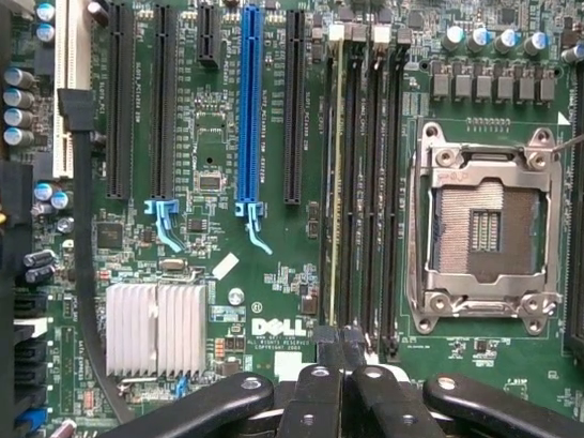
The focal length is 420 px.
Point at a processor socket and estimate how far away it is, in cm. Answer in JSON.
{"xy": [487, 227], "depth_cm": 20.8}
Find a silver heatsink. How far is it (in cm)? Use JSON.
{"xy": [156, 328], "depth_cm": 19.9}
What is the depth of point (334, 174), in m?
0.203
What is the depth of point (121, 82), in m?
0.198
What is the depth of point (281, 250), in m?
0.207
